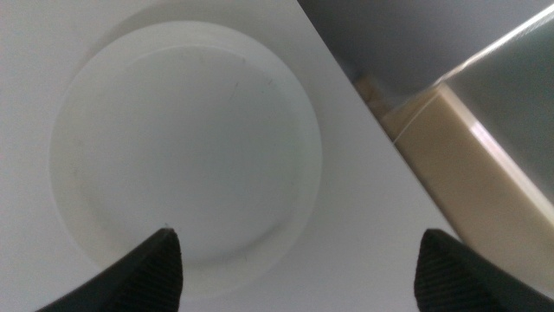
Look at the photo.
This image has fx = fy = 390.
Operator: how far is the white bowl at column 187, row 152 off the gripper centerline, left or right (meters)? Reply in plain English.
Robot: Roughly 0.069 m left for the white bowl at column 187, row 152.
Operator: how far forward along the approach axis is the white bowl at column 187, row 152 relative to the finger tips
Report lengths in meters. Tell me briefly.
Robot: Estimated 0.158 m.
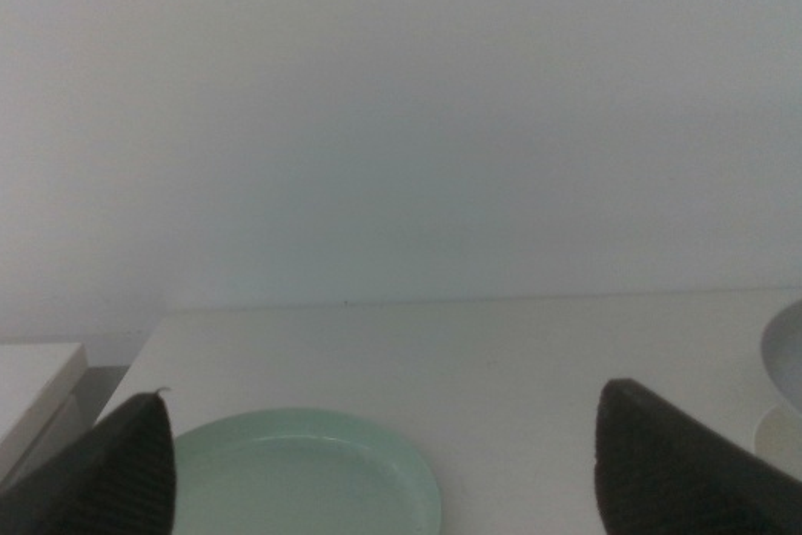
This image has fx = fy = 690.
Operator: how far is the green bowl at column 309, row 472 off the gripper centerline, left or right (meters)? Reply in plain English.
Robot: Roughly 0.037 m left for the green bowl at column 309, row 472.
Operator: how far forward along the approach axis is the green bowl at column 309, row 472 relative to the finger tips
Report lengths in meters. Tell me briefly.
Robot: Estimated 0.245 m.
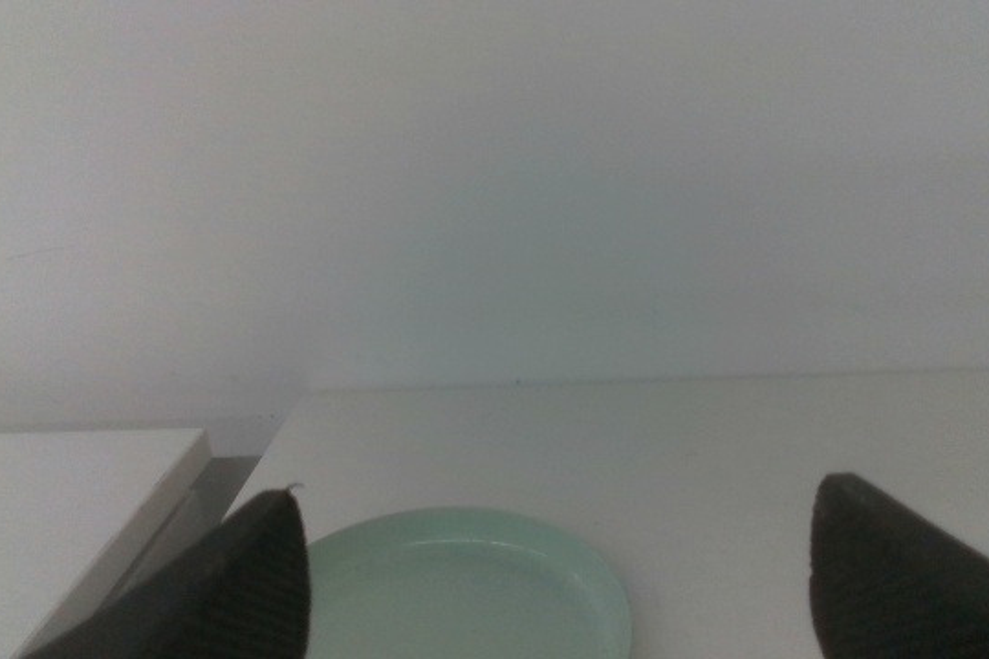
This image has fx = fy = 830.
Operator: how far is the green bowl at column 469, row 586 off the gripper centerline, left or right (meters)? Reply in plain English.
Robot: Roughly 0.037 m left for the green bowl at column 469, row 586.
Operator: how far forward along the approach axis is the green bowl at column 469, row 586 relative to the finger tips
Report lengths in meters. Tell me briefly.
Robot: Estimated 0.245 m.
